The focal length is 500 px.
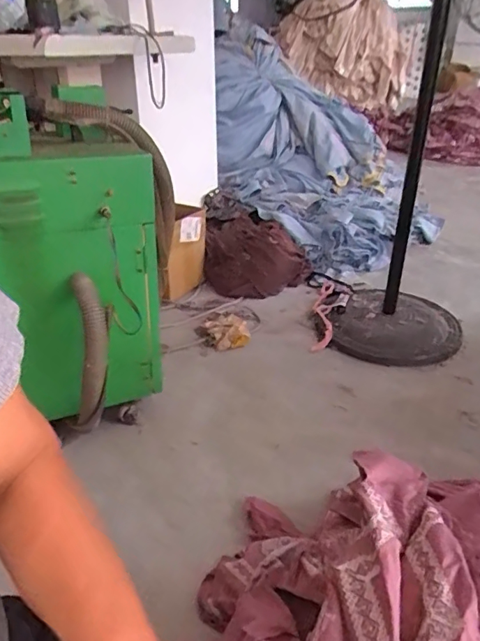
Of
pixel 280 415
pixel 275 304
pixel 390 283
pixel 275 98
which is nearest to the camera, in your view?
pixel 280 415

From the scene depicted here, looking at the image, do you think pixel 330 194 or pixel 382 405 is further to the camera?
pixel 330 194

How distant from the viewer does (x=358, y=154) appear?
1956 millimetres

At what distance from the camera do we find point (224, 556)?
804mm

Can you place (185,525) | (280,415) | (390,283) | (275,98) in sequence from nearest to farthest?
(185,525), (280,415), (390,283), (275,98)

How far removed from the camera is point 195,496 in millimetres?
910

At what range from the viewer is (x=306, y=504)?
2.945 feet

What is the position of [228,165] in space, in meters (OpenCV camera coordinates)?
(-0.043, -0.574, 1.863)

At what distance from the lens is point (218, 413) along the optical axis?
3.751 feet

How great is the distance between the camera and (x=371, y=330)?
137.5cm

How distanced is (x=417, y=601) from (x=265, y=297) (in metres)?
1.222

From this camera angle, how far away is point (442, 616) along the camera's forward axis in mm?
394

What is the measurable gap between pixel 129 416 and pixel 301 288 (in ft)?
2.706

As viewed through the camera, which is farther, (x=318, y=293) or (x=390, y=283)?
(x=318, y=293)

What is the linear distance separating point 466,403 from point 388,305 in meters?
0.361

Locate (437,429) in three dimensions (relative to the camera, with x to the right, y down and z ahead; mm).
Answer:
(421, 232, 1067)

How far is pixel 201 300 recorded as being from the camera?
1.567 m

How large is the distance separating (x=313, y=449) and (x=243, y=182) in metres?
1.191

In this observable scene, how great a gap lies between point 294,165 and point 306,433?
124.0cm

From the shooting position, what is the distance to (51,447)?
13.86 inches

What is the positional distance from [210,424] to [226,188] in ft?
3.710

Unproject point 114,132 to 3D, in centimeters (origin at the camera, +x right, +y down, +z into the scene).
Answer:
(-23.3, -34.8, 92.7)

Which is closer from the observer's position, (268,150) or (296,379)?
(296,379)
